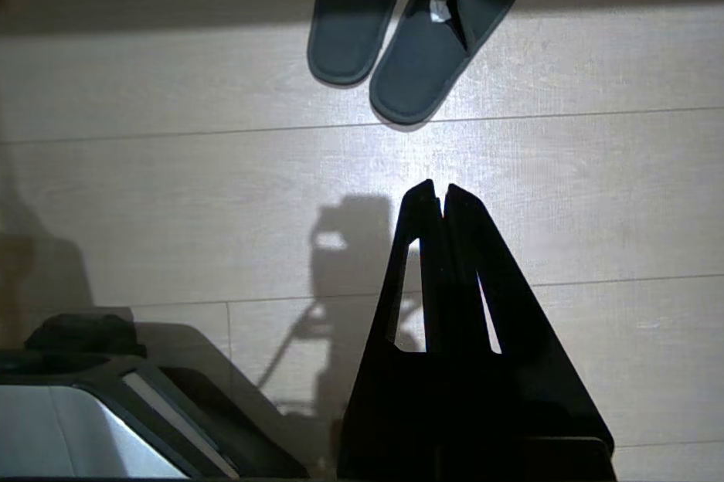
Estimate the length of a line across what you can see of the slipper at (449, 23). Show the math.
Actual size ≈ 9.7 cm
Opposite edges: (409, 3), (485, 41)
Apparent size = √((485 - 409)² + (41 - 3)²) = 85 px
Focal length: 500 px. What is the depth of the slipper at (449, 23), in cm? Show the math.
Distance = focal length × actual size / apparent size = 500 × 9.7 / 85 = 57.1 cm
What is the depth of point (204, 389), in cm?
57.7
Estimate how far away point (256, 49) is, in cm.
57.6
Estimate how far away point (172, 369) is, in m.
0.576
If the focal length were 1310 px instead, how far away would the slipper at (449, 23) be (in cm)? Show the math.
Distance = focal length × actual size / apparent size = 1310 × 9.7 / 85 = 149.5 cm
